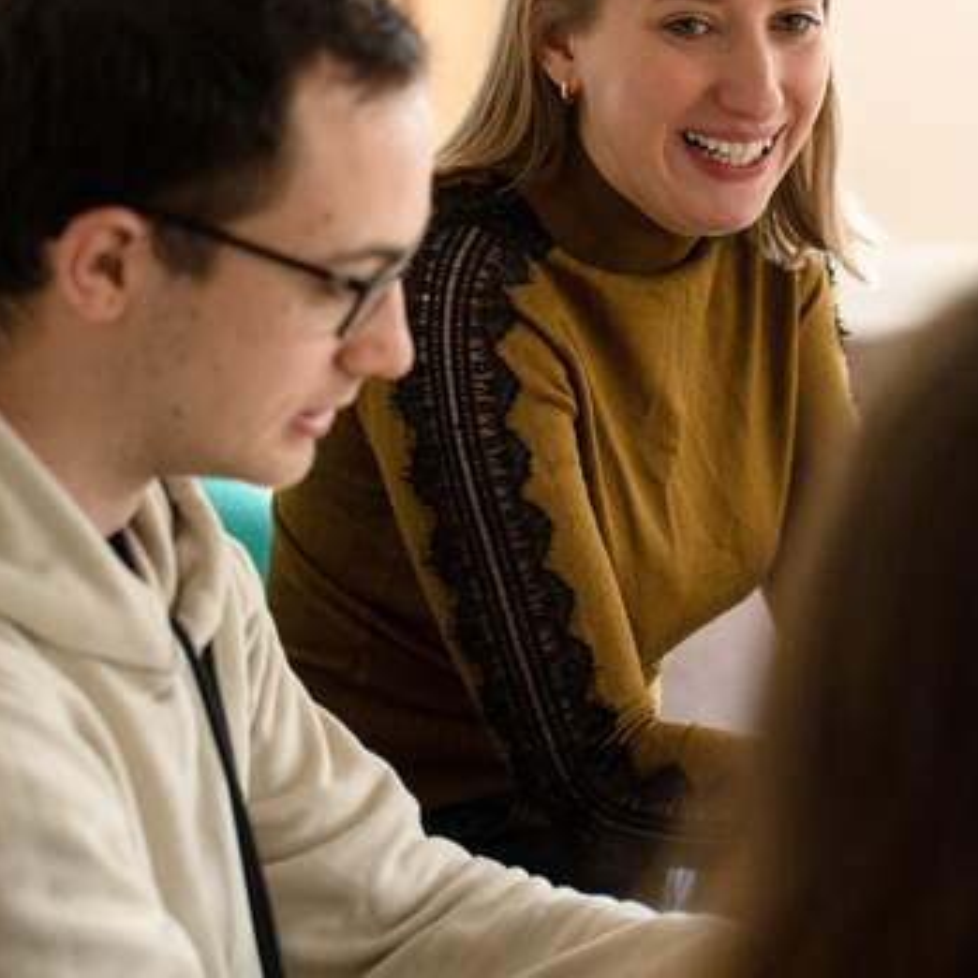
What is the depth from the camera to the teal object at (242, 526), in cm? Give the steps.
Edge pixels: (200, 483), (269, 573)
Real size across the view ≈ 8.3 cm
Size in the image = √((269 − 200)² + (573 − 483)²) = 113 px
Focal length ≈ 2960 px
Distance from the camera = focal length × real size ÷ size in the image = 2960 × 8.3 ÷ 113 = 217.4 cm
